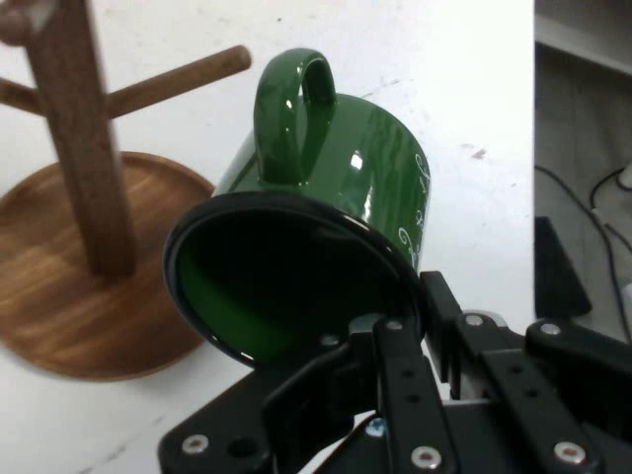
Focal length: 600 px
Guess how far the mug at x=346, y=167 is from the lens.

17.9 centimeters

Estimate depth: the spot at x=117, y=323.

32.1 centimeters

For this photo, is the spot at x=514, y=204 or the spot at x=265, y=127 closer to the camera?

The spot at x=265, y=127

